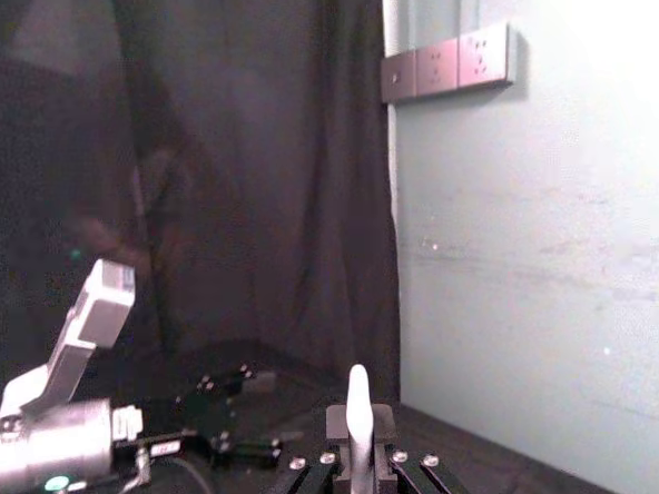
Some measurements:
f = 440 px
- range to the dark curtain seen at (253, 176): 854 millimetres
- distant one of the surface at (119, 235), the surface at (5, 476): the surface at (119, 235)
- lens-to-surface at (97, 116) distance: 690 millimetres
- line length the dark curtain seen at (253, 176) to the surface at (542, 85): 531 millimetres
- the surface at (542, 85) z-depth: 718 millimetres
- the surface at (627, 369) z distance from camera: 679 millimetres
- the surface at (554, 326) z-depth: 749 millimetres
